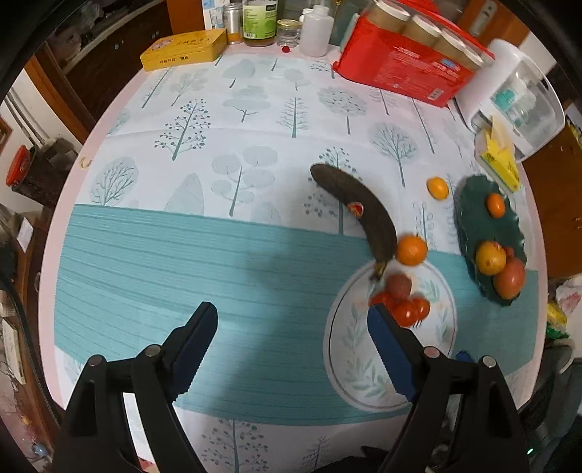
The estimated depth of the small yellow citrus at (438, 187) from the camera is 266 mm.
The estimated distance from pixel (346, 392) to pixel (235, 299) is 166 mm.
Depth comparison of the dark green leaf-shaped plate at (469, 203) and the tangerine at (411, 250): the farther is the dark green leaf-shaped plate.
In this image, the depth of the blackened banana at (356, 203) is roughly 238 mm.
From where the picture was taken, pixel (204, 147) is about 266 mm away.
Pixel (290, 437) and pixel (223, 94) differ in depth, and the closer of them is pixel (290, 437).
